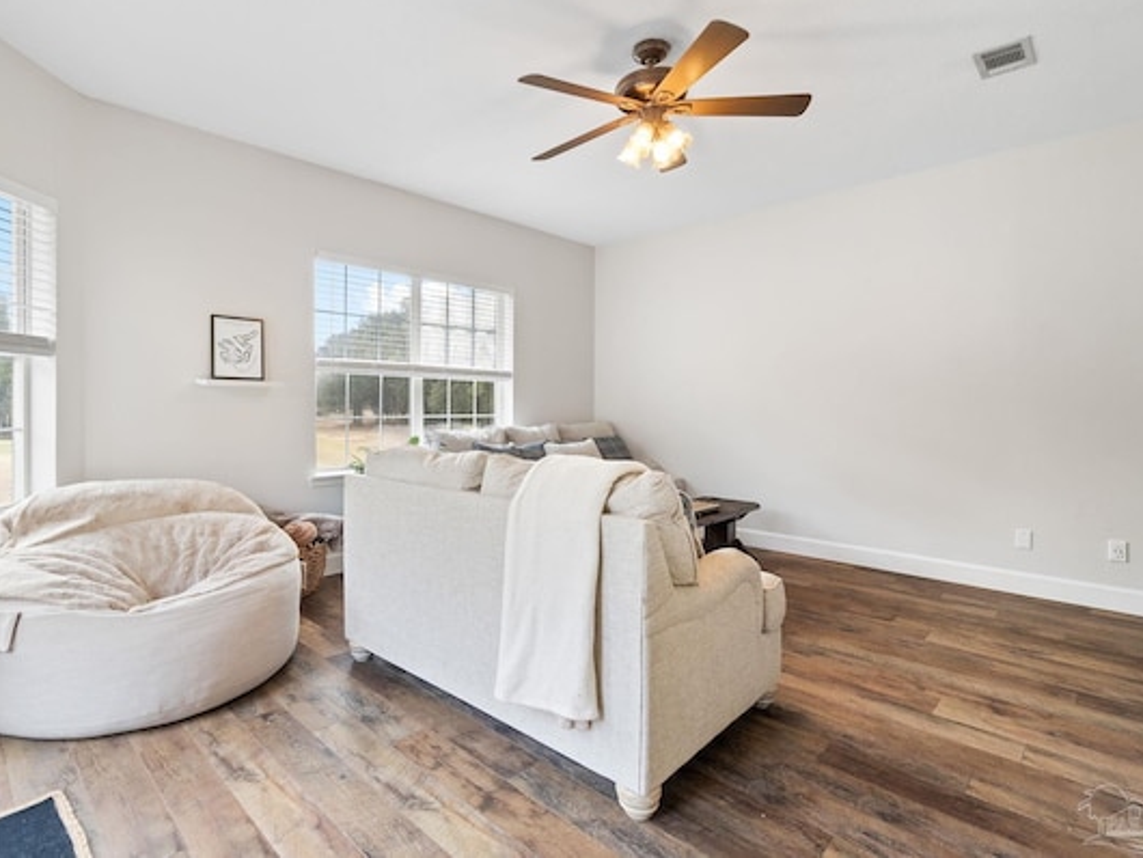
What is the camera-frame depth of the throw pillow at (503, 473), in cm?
206.8
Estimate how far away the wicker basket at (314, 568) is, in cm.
344.9
